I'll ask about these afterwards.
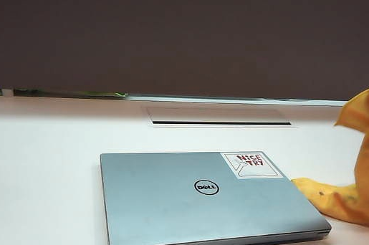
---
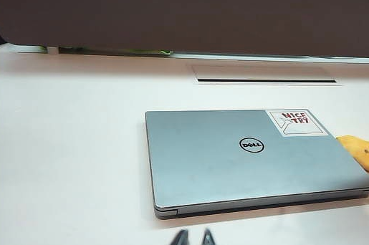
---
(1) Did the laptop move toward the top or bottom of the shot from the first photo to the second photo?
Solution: Top
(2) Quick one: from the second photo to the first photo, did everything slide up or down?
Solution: Down
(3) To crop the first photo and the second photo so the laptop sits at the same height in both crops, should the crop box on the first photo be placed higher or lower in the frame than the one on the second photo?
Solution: Lower
